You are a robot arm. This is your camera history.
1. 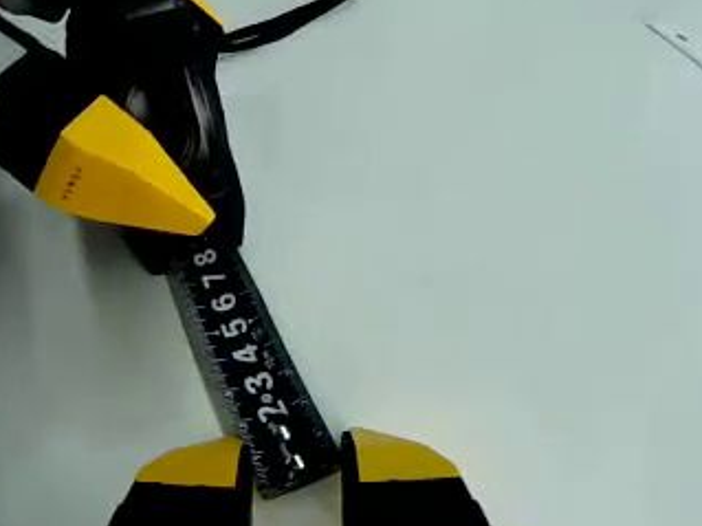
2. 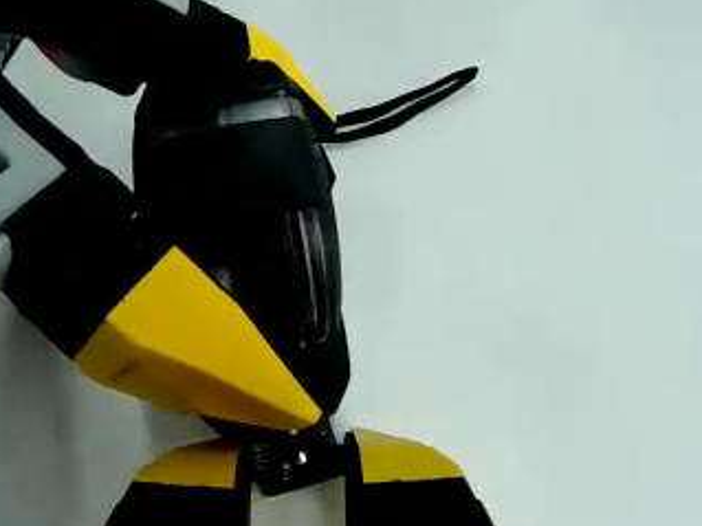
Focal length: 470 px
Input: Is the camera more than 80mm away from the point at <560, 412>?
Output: yes
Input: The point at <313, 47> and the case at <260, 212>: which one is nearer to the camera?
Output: the case at <260, 212>
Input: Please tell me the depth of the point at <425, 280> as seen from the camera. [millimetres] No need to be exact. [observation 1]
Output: 163mm
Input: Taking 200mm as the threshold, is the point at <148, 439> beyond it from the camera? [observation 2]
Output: no
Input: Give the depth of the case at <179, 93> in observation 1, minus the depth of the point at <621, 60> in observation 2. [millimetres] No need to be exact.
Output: -175mm
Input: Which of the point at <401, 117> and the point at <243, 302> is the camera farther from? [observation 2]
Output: the point at <401, 117>
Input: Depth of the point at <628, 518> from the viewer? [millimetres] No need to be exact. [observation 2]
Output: 109mm
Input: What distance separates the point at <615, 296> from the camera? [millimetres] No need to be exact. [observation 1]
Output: 162mm
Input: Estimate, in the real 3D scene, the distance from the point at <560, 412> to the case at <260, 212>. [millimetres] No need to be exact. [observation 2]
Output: 113mm
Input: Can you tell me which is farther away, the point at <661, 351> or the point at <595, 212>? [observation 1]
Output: the point at <595, 212>
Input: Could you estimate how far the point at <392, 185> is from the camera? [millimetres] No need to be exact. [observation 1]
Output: 186mm
